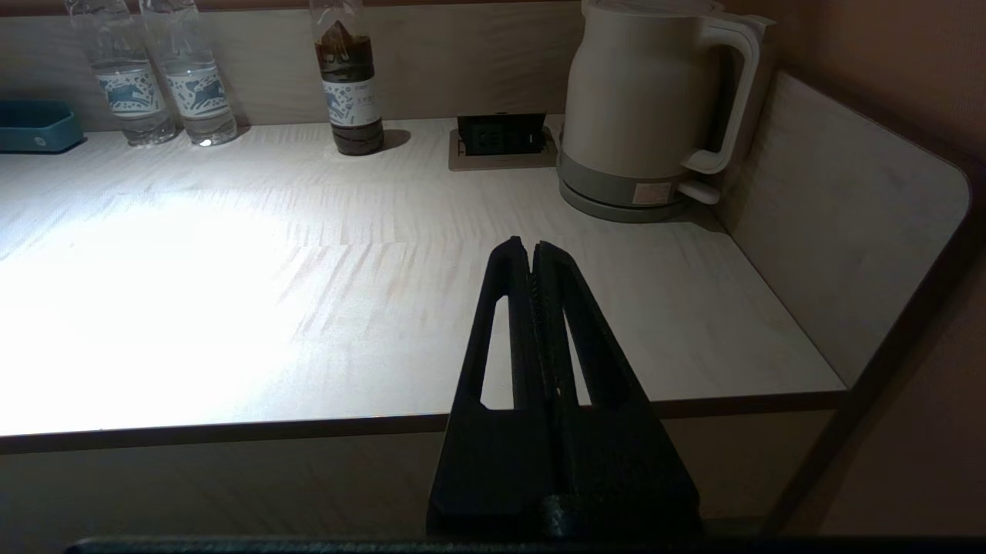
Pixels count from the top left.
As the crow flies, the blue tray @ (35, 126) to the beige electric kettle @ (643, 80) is 0.79m.
